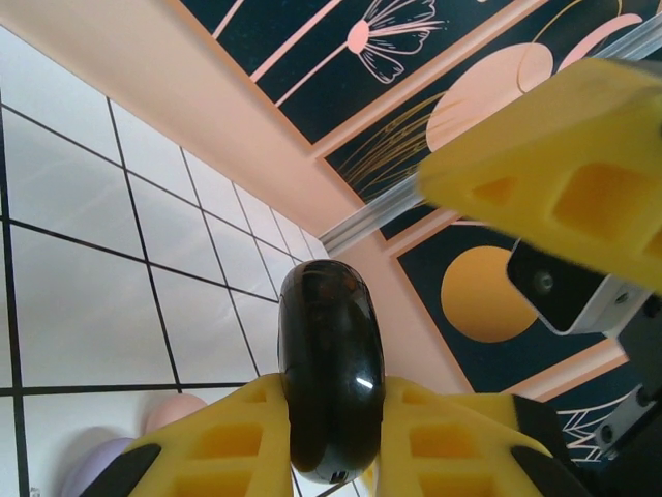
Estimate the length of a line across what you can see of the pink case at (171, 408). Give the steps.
Physical size ≈ 3.1 cm
Edges: (145, 421), (196, 397)
Size in pixels = √((196 - 145)² + (421 - 397)²) = 56 px
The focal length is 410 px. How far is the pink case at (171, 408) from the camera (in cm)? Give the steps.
Depth = focal length × physical size / size in pixels = 410 × 3.1 / 56 = 22.7 cm
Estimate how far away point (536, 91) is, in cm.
7.7
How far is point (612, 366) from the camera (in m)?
0.641
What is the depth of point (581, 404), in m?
0.644
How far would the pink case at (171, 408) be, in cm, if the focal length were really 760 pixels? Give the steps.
Depth = focal length × physical size / size in pixels = 760 × 3.1 / 56 = 42.1 cm
